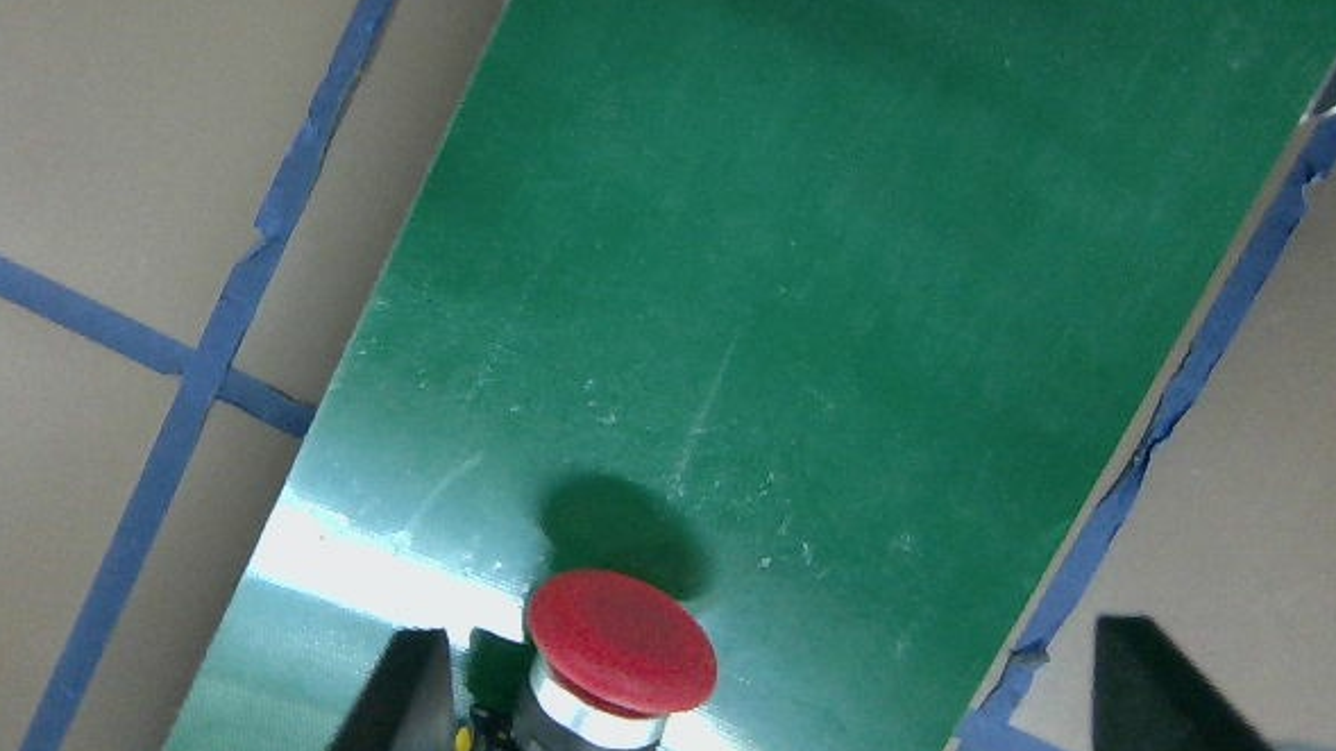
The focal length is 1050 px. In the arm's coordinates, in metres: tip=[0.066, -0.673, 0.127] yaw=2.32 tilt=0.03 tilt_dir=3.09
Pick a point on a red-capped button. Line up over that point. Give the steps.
Red-capped button: pixel (615, 636)
Where the gripper would land: (740, 520)
Gap right in the image ~ -0.026 m
Gap up in the image ~ -0.019 m
Image right, in the arm's axes = (cos(yaw), sin(yaw)) = (cos(2.32), sin(2.32)) = (-0.681, 0.732)
Image up, in the arm's axes = (-sin(yaw), cos(yaw)) = (-0.732, -0.681)
Move = gap right * image right + gap up * image up = -0.026 * (-0.681, 0.732) + (-0.019) * (-0.732, -0.681) = (0.032, -0.006) m
Target = tip + move = (0.066, -0.673) + (0.032, -0.006) = (0.098, -0.679) m
Distance to move = sqrt(0.032**2 + (-0.006)**2) = 0.033 m
Lined up before moving (within 0.02 m)? 0.033 >= 0.02, so no
